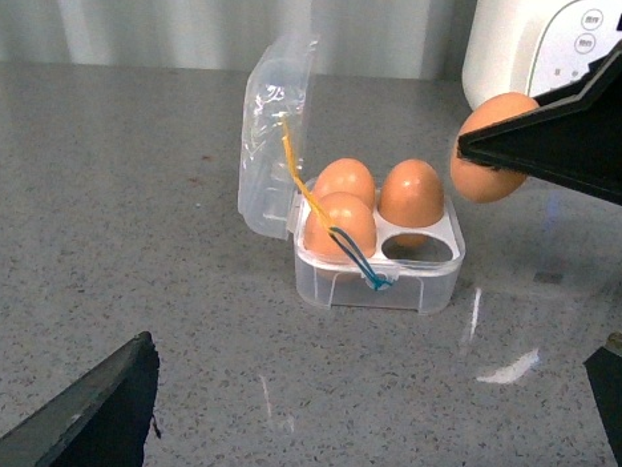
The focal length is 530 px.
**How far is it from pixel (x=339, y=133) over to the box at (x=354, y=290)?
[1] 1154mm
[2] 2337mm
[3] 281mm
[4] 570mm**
[3] 281mm

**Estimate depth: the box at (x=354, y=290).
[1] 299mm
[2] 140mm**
[1] 299mm

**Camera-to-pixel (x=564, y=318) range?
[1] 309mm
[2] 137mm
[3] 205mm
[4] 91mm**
[1] 309mm

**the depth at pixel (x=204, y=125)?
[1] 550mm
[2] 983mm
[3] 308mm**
[1] 550mm

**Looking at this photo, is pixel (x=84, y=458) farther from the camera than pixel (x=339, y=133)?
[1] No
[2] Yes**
[1] No

